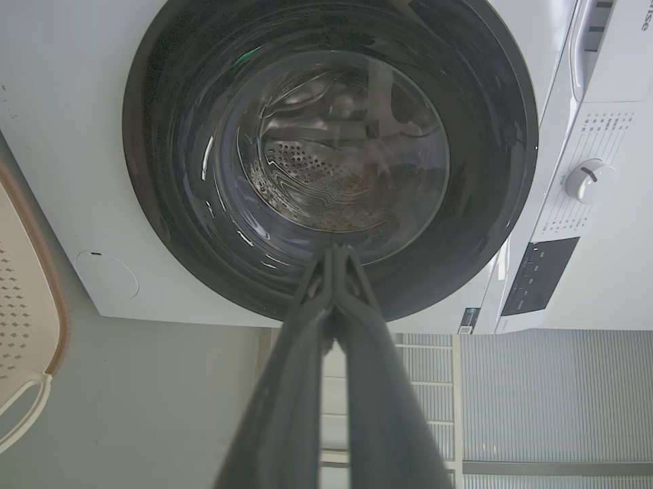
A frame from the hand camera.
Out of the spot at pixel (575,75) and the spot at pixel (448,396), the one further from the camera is the spot at pixel (448,396).
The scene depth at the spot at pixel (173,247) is 491 mm.
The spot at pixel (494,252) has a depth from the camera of 449 mm.
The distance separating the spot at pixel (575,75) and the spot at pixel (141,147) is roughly 515 mm.
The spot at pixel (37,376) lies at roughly 409 mm from the camera.
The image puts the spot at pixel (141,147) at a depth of 414 mm.
